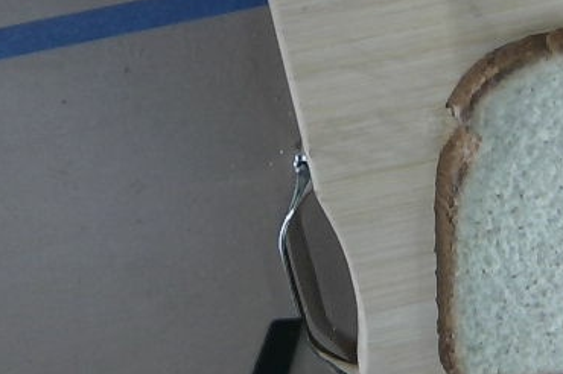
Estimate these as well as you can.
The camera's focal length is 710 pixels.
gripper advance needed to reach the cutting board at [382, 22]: 69 millimeters
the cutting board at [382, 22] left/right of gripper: left
